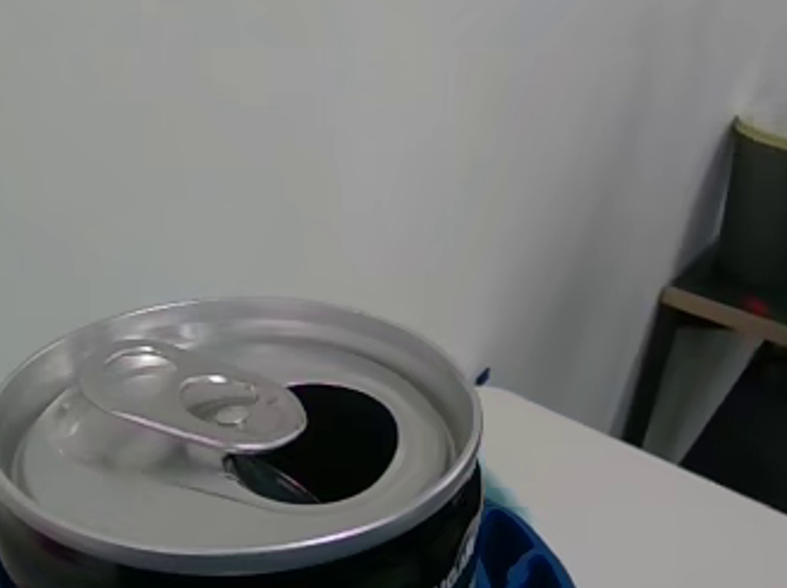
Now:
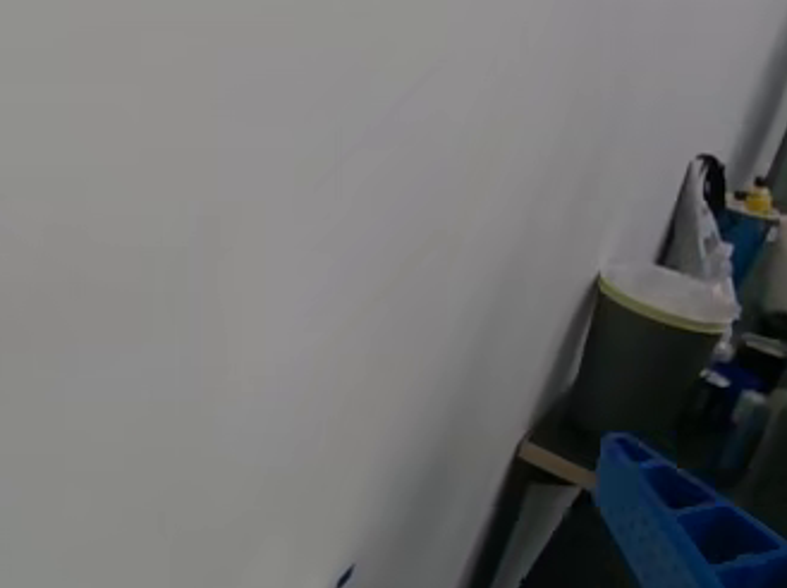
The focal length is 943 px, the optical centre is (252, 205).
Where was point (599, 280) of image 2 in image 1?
[736, 123]
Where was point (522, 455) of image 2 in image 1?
[667, 300]
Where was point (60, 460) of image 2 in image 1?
[198, 175]
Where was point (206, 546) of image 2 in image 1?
[341, 302]
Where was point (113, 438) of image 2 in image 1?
[242, 166]
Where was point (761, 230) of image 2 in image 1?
out of view
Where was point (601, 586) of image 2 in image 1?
[774, 460]
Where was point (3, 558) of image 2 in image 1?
[157, 257]
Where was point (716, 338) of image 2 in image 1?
out of view
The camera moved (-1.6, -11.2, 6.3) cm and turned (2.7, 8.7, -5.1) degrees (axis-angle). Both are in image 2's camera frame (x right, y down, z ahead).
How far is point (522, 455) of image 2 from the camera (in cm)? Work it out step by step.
In image 1: (667, 300)
Lens distortion: small
With the camera's turn undone = (667, 300) rotated by (-2.7, -8.7, 5.1) degrees = (497, 368)
Shift in y = 368 − 455 = -87 px
Pixels from centre = 368 − 205 = 163 px
Depth = (focal length × move down − pixels from centre × move ahead) ÷ shift = (943 × (-11.2) − 163 × 6.3) ÷ (-87) = (-10561.6 − 1026.9) ÷ (-87) = -11588.5 ÷ (-87) = 133.2 cm
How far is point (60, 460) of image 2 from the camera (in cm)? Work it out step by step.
In image 1: (198, 175)
Lens distortion: small
With the camera's turn undone = (198, 175) rotated by (-2.7, -8.7, 5.1) degrees = (53, 208)
Shift in y = 208 − 460 = -252 px
Pixels from centre = 208 − 205 = 3 px
Depth = (focal length × move down − pixels from centre × move ahead) ÷ shift = (943 × (-11.2) − 3 × 6.3) ÷ (-252) = (-10561.6 − 18.9) ÷ (-252) = -10580.5 ÷ (-252) = 42.0 cm
